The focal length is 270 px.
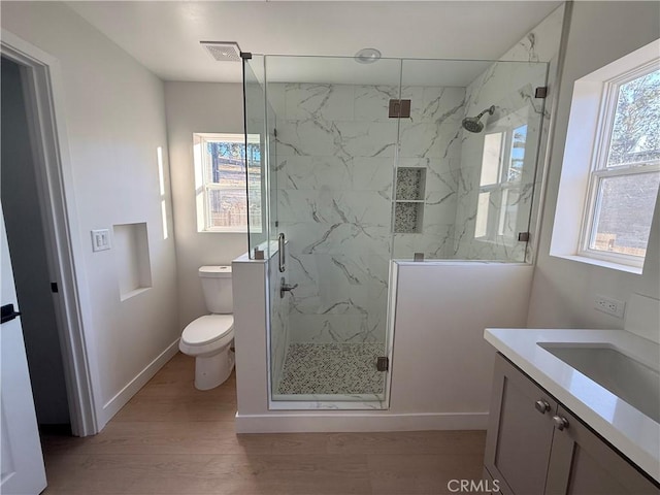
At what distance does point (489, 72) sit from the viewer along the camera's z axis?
6.38 ft

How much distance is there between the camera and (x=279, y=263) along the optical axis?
82.3 inches

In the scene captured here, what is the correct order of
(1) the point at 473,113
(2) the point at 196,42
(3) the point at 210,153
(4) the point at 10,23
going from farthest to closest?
(3) the point at 210,153
(1) the point at 473,113
(2) the point at 196,42
(4) the point at 10,23

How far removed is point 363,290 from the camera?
8.50 feet

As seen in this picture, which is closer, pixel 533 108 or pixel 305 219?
pixel 533 108

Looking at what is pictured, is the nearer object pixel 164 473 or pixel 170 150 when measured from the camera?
pixel 164 473

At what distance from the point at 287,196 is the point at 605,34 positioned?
2145mm

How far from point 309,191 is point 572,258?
6.30ft

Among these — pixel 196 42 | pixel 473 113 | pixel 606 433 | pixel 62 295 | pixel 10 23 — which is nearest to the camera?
pixel 606 433

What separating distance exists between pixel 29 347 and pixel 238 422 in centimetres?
140

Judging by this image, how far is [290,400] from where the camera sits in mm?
1845

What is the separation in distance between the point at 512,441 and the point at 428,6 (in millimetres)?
2162

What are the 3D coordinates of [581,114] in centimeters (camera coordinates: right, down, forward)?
(137, -72, 146)

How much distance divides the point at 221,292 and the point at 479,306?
209 centimetres

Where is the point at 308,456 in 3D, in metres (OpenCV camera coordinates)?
(-0.13, 1.24, 1.59)

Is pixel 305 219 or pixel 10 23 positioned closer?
pixel 10 23

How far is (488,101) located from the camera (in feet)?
6.83

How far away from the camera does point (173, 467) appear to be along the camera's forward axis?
1507mm

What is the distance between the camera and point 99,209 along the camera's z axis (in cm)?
176

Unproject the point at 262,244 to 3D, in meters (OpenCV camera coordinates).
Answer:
(-0.46, -0.02, 1.82)

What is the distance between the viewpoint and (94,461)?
154 cm

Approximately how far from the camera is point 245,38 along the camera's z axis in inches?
70.4

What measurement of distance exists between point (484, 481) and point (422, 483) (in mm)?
312
